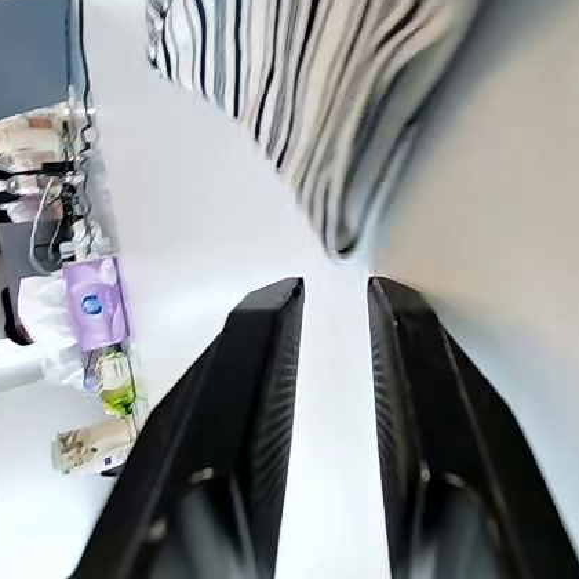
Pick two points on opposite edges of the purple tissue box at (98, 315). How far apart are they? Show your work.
Actual span ≈ 12.4 cm
Opposite edges: (88, 261), (104, 346)
Span in pixels = sqrt((104 - 88)^2 + (346 - 261)^2) = 86 px
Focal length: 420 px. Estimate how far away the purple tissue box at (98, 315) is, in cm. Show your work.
Distance from the camera = focal length * actual span / span in pixels = 420 * 12.4 / 86 = 60.6 cm
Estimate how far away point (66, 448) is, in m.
0.869
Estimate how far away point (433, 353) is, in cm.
6.8
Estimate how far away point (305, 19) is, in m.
0.089
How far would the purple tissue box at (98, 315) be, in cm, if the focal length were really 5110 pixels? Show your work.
Distance from the camera = focal length * actual span / span in pixels = 5110 * 12.4 / 86 = 736.8 cm
